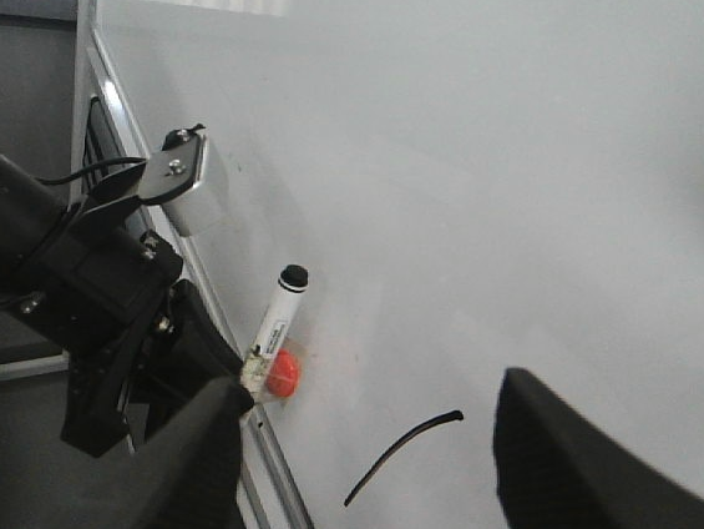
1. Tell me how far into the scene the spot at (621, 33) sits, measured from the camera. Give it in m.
approximately 0.178 metres
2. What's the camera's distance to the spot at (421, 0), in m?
approximately 0.251 metres
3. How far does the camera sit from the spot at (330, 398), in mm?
approximately 349 millimetres
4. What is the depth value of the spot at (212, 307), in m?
approximately 0.495 metres
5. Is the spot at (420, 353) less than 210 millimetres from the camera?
no
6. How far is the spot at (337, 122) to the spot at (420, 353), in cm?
approximately 12.7 centimetres
